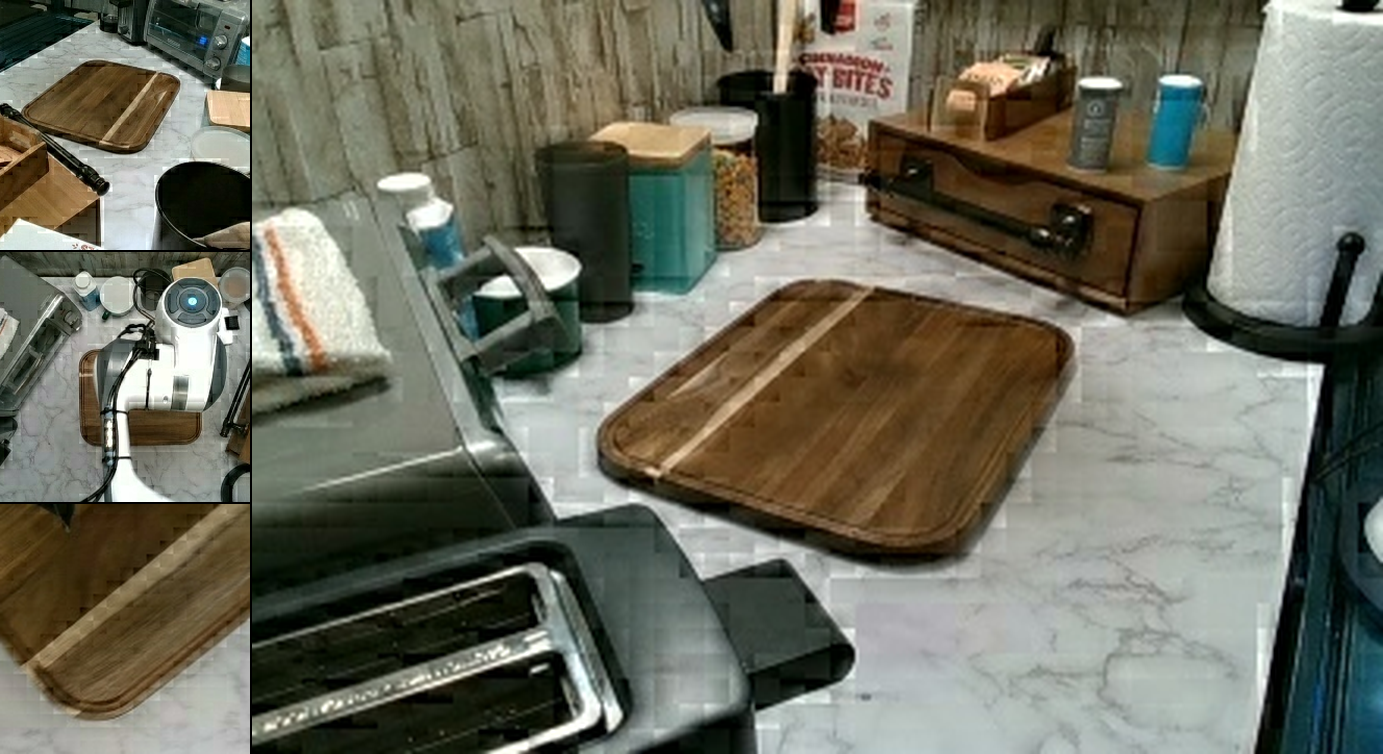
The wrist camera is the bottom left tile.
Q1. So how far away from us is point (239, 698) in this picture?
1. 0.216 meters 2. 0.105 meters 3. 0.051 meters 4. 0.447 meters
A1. 4. 0.447 meters

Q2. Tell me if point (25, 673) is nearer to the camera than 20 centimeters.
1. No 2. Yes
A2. 1. No

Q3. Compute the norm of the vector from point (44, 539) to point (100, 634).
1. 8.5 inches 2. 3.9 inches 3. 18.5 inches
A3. 2. 3.9 inches

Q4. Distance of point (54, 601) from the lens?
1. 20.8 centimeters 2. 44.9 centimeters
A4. 2. 44.9 centimeters

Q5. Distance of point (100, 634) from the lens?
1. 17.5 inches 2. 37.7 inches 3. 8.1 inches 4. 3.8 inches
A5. 1. 17.5 inches

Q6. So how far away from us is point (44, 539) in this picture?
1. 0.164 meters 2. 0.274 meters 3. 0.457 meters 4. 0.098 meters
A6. 3. 0.457 meters

